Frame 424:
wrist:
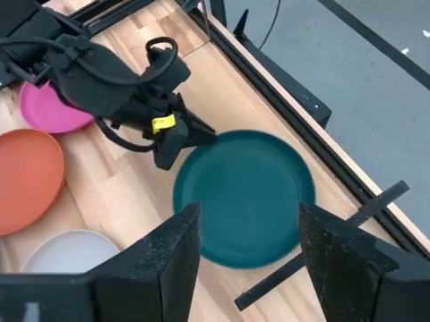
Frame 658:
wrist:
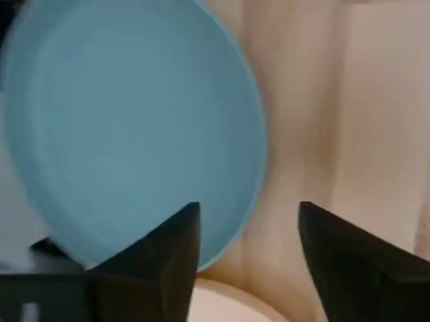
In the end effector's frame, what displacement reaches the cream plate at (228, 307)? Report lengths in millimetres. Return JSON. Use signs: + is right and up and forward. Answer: {"right_mm": -9, "up_mm": -86, "forward_mm": 36}
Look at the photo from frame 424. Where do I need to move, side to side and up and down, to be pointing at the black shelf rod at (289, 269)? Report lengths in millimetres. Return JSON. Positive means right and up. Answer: {"right_mm": 48, "up_mm": -133}
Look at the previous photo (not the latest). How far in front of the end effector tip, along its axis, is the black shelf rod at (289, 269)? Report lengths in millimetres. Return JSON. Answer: {"value_mm": 123}
